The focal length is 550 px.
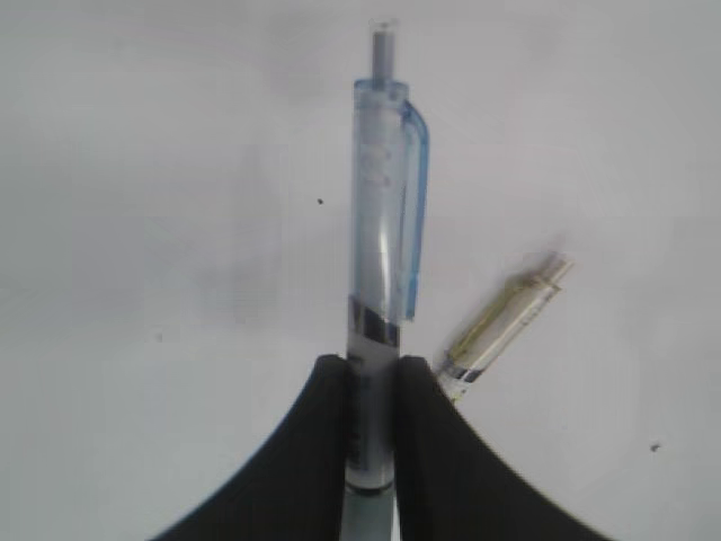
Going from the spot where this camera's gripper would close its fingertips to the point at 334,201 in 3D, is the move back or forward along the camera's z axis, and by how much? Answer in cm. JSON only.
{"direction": "forward", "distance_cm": 5.7}

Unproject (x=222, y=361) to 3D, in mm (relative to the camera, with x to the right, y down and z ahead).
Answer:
(-47, 37, 189)

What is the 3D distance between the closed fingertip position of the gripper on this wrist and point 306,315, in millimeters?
73

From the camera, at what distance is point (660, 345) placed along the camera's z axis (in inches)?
9.00

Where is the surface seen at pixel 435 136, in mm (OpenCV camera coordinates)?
(24, -36, 176)

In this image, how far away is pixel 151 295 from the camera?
0.176 m

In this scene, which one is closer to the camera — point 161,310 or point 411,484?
point 411,484

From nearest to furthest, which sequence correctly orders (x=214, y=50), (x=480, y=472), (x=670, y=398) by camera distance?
(x=480, y=472) < (x=214, y=50) < (x=670, y=398)

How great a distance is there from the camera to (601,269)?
0.209 metres

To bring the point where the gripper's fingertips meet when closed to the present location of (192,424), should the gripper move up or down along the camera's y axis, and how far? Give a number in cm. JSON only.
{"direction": "down", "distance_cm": 2.9}

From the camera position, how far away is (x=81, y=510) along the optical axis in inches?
7.78

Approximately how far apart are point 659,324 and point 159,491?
0.664ft

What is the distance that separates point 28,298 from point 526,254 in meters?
0.163

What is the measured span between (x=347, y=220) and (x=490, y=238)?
5.2 cm

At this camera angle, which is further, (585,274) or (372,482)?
(585,274)

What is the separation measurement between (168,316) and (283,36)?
9.3cm

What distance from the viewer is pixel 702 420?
0.819 feet

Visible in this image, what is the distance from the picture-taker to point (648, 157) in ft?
0.643

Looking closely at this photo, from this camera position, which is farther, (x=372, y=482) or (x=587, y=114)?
(x=587, y=114)

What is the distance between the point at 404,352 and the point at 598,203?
0.087m

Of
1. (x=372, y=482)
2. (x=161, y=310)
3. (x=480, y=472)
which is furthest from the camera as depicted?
(x=161, y=310)

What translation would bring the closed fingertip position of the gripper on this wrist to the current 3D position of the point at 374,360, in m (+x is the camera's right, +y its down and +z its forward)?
(0.001, -0.009, -0.006)

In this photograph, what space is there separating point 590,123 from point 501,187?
0.036 meters

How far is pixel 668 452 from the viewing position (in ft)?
0.827

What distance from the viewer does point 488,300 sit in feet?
0.667

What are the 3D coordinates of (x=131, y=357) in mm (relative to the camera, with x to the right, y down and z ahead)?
(-75, 35, 182)

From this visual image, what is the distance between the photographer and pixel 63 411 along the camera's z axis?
0.602ft
